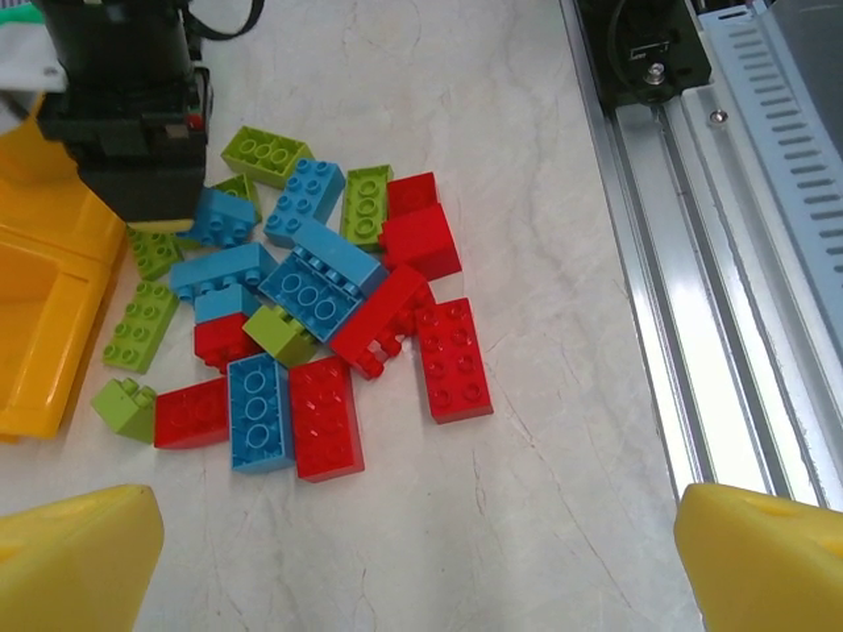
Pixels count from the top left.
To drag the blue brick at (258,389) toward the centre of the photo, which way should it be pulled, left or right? Right.
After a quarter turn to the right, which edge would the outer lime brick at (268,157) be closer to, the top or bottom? Top.
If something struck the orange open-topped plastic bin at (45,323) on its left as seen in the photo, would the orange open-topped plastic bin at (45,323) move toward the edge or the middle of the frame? The middle.
